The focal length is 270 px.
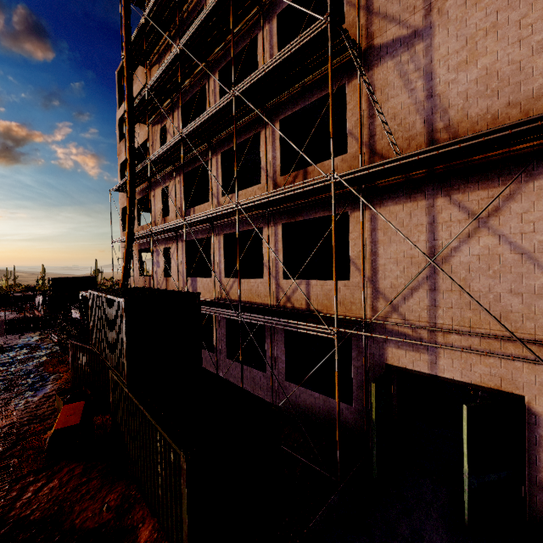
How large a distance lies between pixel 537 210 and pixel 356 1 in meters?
7.60

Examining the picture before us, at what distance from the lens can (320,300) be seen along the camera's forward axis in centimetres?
942

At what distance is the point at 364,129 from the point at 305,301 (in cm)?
582

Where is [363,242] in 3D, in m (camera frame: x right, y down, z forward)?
(2.70, -0.86, 7.97)

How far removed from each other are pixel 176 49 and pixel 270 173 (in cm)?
792

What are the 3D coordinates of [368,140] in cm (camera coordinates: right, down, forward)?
(287, -387, 802)

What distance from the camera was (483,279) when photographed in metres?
6.20

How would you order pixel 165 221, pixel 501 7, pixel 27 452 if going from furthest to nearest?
pixel 165 221, pixel 27 452, pixel 501 7

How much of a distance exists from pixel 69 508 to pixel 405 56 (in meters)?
14.8

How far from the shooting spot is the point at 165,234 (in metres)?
17.7

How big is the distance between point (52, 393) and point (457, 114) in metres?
19.6

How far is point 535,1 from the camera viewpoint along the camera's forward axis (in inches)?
215

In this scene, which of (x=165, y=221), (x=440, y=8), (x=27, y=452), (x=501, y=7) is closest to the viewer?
(x=501, y=7)

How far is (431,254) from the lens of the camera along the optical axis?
6930 mm

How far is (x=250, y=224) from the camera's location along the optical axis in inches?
470

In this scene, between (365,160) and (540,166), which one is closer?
(540,166)

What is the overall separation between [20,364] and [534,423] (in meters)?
25.9

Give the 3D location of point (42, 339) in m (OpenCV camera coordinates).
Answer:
(-20.52, 6.13, 24.36)

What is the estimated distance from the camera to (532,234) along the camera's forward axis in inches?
220

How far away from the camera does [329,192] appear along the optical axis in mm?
8406

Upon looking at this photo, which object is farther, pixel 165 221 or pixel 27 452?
pixel 165 221

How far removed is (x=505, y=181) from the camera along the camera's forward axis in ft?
19.3

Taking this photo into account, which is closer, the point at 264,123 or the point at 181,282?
the point at 264,123
